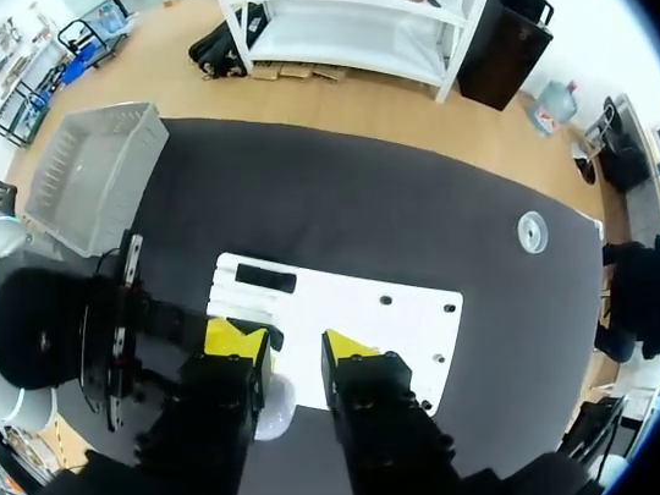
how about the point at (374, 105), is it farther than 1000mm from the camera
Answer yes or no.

Yes

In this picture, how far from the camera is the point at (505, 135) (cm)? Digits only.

119.3

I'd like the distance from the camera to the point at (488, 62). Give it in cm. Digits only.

93.4

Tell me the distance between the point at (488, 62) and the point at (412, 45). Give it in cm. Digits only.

46.1

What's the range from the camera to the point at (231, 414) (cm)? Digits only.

6.8

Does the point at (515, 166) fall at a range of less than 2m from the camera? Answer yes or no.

Yes

